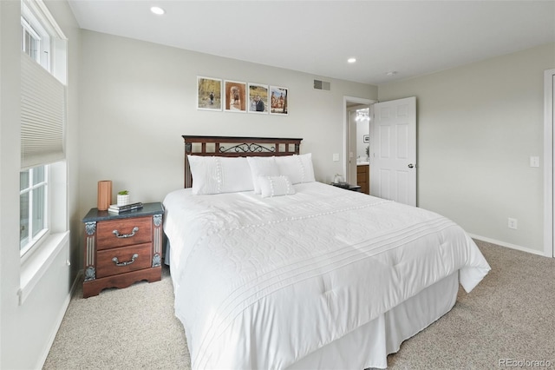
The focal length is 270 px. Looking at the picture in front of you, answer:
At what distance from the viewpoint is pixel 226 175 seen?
2.90 meters

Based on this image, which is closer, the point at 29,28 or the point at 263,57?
the point at 29,28

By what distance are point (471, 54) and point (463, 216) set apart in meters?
2.20

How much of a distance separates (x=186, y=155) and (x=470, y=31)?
10.9ft

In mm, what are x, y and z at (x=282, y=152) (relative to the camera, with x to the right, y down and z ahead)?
(69, -469, 3830)

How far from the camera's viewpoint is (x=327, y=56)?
3.39 m

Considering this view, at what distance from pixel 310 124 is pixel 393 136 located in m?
1.56

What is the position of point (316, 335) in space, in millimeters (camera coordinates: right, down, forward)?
(166, 647, 1142)

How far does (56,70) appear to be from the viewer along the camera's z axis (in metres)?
2.07

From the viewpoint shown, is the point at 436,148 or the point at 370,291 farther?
the point at 436,148

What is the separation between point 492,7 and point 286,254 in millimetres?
2775

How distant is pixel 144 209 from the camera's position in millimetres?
2602

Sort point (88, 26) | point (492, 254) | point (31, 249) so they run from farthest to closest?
point (492, 254)
point (88, 26)
point (31, 249)

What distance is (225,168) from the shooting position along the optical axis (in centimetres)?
293

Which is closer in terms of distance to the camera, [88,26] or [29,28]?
[29,28]

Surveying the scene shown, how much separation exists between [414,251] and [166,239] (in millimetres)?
2486

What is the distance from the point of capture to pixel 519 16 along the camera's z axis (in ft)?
7.95

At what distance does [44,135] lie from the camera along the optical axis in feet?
5.32

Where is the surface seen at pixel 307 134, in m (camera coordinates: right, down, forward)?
(0.47, -0.79, 4.12)

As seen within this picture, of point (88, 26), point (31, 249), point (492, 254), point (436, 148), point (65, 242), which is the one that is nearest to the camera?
point (31, 249)

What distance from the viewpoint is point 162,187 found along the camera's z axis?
311cm

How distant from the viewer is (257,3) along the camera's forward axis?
2.22 metres

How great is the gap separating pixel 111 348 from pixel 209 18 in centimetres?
273
